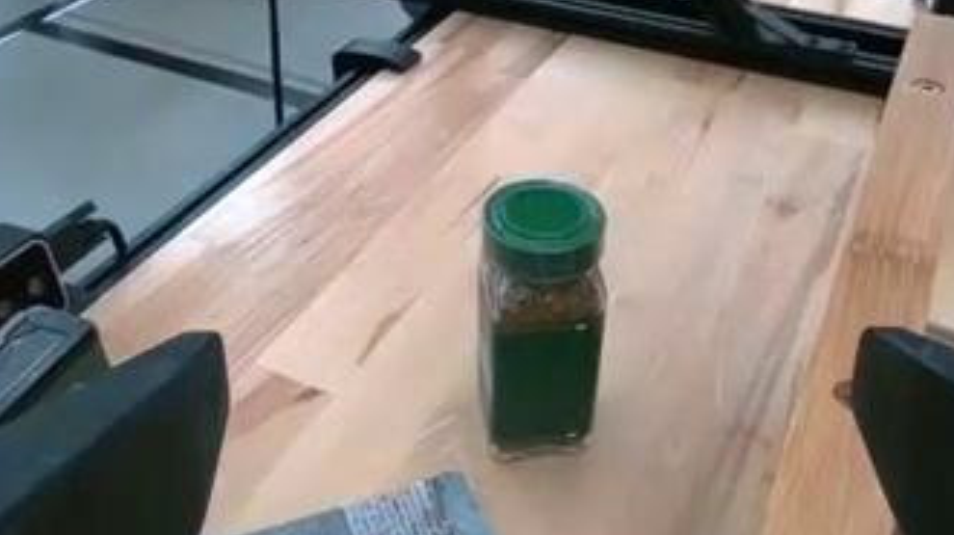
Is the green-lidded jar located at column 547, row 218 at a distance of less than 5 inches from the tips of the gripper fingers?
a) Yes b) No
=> b
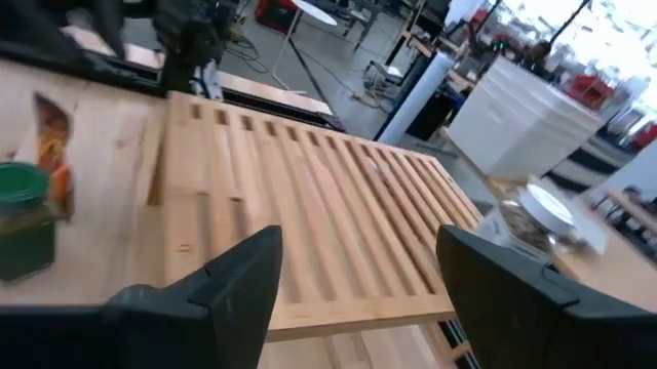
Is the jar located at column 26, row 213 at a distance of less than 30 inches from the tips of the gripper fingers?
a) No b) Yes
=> b
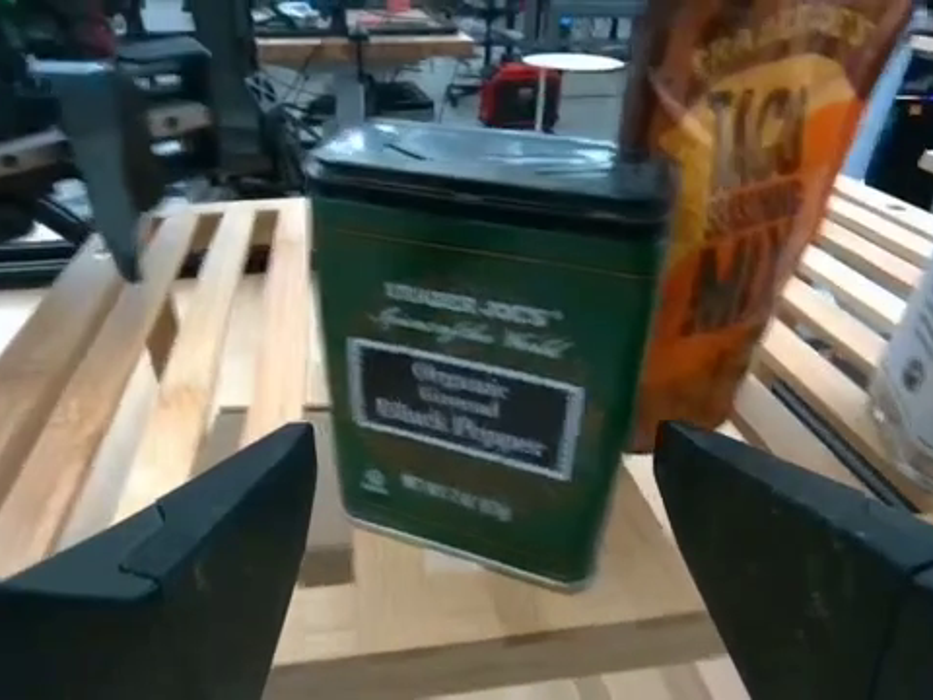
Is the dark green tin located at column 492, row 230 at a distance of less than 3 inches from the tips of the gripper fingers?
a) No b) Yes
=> b
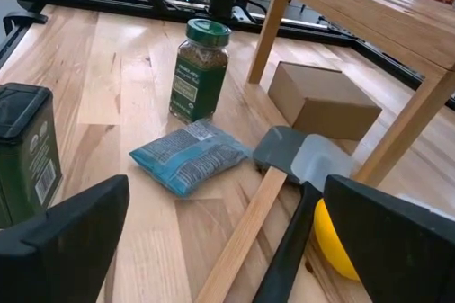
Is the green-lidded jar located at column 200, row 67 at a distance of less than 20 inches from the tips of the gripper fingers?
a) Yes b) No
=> a
